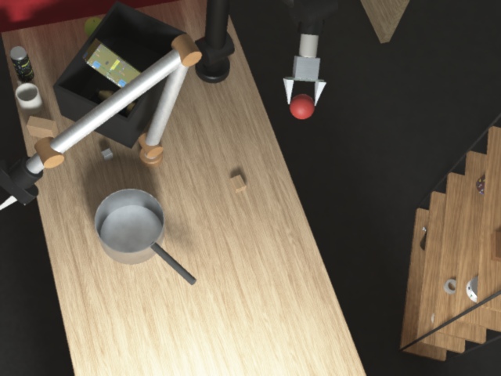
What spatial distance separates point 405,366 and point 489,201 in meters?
0.832

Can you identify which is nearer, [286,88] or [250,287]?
[286,88]

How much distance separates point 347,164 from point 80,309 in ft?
4.728

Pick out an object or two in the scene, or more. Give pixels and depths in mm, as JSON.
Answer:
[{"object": "box", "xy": [110, 64], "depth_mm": 1937}, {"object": "can", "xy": [22, 63], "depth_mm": 2066}]

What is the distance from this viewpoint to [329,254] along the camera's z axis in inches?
106.33

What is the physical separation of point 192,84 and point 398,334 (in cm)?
127.9

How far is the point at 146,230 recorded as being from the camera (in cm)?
199.1

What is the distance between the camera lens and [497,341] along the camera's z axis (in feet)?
8.615

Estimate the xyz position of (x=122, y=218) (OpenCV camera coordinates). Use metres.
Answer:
(-0.393, 0.093, 1.999)

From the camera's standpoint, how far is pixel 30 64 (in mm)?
2117

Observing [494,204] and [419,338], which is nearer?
[494,204]

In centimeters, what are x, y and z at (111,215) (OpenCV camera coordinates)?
(-42.7, 8.3, 199.9)

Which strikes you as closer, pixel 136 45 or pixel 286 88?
pixel 286 88

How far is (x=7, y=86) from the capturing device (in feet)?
9.369

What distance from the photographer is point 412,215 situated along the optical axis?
9.248 feet

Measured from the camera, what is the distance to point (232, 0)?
319.3 cm

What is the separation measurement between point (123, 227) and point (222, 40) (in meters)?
0.669

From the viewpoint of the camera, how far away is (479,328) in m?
2.249
